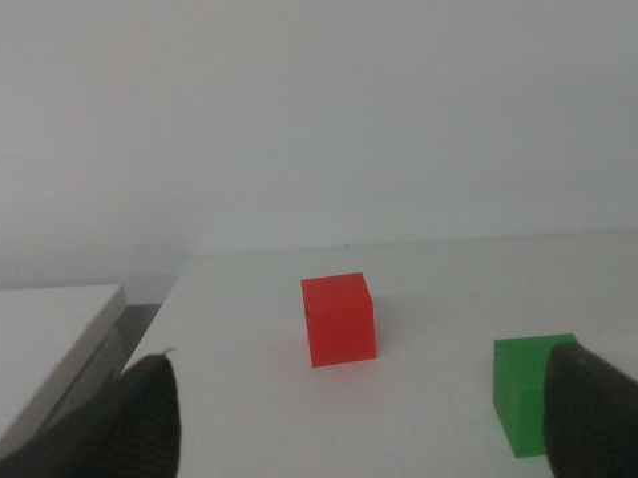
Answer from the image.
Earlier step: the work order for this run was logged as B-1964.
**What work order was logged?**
The work order logged was B-1964.

**What's the distance from my viewpoint to pixel x=525, y=239?**
61.1 centimetres

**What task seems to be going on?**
Probably picking up or moving blocks

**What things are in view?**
Two cubes, a white surface, dark gripper fingers

**delta depth the red cube at pixel x=339, y=319 vs the green cube at pixel x=528, y=393?**
10.6 centimetres

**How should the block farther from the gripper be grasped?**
Grip it squarely by opposite sides

